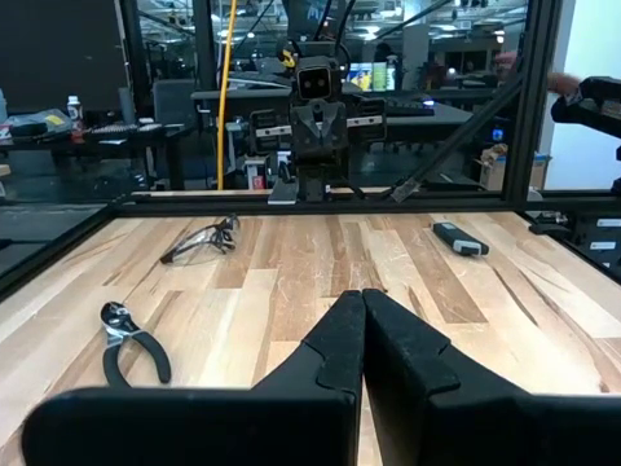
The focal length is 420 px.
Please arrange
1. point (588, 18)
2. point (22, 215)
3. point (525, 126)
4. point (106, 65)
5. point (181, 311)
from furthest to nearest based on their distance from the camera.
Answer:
point (22, 215) → point (106, 65) → point (588, 18) → point (525, 126) → point (181, 311)

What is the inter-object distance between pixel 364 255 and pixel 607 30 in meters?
2.421

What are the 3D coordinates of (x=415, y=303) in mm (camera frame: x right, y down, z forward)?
(117, 79, 464)

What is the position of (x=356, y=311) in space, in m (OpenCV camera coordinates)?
(0.009, 0.016, 0.086)

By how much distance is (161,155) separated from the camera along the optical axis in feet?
8.211

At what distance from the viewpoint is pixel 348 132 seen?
23.03 inches

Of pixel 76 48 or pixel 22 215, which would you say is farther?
pixel 22 215

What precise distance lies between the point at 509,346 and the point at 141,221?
62.1 centimetres

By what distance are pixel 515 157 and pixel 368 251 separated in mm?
341

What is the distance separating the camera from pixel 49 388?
1.178 feet

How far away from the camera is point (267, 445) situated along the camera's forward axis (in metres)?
0.035

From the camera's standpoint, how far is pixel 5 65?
245.1 cm

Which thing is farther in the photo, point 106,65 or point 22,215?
point 22,215

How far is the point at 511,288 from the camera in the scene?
48.6 cm

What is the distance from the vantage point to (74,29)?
7.942 feet

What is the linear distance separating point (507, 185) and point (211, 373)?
61.6 centimetres

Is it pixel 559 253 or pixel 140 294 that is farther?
pixel 559 253

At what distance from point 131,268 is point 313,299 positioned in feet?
0.878

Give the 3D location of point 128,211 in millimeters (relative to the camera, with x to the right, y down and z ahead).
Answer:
(-339, -39, 779)

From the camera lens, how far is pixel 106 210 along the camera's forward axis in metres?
0.762

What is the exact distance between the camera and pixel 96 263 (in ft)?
1.958

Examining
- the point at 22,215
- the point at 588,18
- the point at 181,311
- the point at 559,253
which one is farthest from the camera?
the point at 22,215

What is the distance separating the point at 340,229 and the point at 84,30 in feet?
8.208
